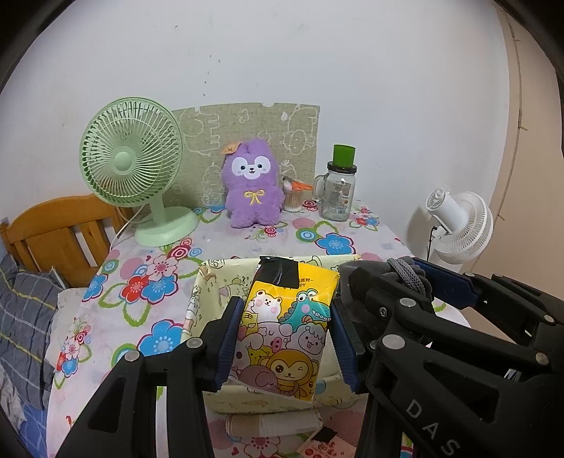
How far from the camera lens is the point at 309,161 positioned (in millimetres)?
572

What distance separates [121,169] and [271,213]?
0.332 metres

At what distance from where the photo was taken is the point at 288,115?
488 millimetres

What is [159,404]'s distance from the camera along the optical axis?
172 mm

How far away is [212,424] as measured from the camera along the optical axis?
165 mm

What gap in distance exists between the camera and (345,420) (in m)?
0.174

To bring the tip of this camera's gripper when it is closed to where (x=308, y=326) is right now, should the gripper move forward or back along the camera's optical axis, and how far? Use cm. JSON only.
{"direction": "back", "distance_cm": 3.2}

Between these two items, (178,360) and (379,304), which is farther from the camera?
(379,304)

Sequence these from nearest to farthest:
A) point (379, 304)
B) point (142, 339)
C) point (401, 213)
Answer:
1. point (379, 304)
2. point (142, 339)
3. point (401, 213)

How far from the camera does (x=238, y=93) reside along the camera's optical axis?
431 millimetres

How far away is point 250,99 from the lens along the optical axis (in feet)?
1.470

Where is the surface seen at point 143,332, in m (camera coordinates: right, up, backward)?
(-0.206, -0.126, -0.251)

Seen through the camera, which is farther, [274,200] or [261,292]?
[274,200]

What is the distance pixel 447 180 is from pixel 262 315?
0.959 m

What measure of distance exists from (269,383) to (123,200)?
1.345 feet

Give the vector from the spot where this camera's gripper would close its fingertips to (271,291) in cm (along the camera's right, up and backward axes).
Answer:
(-0.6, 1.1, 1.8)

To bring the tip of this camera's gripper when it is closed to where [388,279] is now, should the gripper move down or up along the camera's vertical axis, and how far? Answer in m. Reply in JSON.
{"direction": "up", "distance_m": 0.018}

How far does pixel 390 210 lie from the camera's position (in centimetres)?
72.2

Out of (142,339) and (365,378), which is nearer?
(365,378)

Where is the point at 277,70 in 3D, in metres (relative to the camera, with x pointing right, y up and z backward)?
(-0.018, 0.440, -0.410)

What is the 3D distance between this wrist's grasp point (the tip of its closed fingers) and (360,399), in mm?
179

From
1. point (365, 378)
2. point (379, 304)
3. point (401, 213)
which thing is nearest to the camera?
point (365, 378)

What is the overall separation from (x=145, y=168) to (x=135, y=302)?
229mm

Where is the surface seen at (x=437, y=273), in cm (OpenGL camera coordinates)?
(9.2, -1.7, -10.5)

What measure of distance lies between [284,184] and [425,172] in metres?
0.555

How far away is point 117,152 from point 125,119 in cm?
5.8

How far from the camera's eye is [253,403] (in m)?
0.134
